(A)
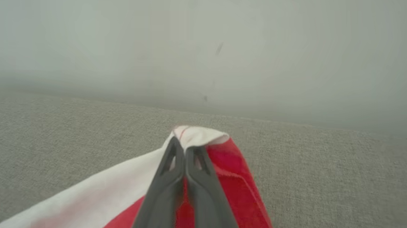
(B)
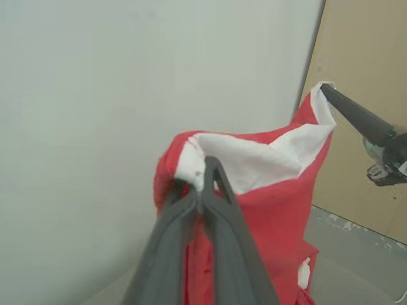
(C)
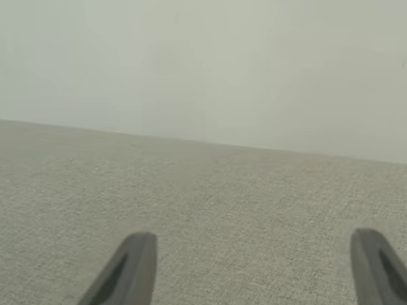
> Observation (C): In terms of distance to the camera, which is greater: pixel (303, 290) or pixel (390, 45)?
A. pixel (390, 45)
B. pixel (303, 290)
A
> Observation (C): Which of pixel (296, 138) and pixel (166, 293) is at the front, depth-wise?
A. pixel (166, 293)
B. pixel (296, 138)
A
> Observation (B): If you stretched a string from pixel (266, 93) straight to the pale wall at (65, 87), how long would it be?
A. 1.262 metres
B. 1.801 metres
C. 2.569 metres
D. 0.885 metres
D
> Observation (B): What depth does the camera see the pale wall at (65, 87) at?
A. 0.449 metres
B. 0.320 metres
A
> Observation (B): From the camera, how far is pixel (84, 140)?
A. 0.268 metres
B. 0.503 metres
B
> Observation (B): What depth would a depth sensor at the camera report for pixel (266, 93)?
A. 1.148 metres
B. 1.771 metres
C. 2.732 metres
A
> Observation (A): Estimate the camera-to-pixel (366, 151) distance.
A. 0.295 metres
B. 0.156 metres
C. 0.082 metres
B
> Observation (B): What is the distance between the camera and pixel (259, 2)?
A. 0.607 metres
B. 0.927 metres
B
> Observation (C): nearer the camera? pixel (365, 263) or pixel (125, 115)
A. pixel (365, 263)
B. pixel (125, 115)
A
